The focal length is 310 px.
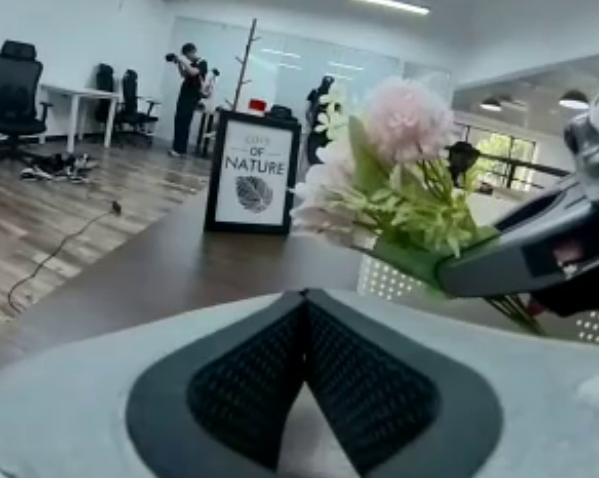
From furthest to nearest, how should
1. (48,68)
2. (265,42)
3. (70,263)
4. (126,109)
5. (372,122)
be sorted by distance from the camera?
1. (265,42)
2. (126,109)
3. (48,68)
4. (70,263)
5. (372,122)

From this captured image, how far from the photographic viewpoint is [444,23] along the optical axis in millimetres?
4074

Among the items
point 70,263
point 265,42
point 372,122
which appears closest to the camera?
point 372,122

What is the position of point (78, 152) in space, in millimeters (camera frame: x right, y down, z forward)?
(-2733, -898, 3285)

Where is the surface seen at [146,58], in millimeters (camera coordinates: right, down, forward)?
(-2620, -2852, 4256)

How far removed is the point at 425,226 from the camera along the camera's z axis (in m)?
0.18

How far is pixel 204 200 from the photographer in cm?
64.6

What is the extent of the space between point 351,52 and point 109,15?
3.82 m

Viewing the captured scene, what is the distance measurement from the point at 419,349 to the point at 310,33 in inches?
216.11

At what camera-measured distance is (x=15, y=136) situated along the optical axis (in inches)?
84.98

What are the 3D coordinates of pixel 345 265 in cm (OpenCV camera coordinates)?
(7.3, 4.4, 50.7)

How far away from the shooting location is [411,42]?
14.018 ft

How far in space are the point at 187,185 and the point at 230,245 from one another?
3.02 meters

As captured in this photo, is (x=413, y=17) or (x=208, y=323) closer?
(x=208, y=323)

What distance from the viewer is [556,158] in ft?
12.43

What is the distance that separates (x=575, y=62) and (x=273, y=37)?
4.43m

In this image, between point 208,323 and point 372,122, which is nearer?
point 208,323

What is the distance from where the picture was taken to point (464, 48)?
4188 millimetres

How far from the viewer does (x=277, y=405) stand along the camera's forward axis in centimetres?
10.5

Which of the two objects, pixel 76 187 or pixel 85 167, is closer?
pixel 76 187

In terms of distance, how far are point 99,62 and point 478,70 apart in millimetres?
5722

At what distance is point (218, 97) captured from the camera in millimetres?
4768

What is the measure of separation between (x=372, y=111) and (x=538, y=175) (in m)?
4.96
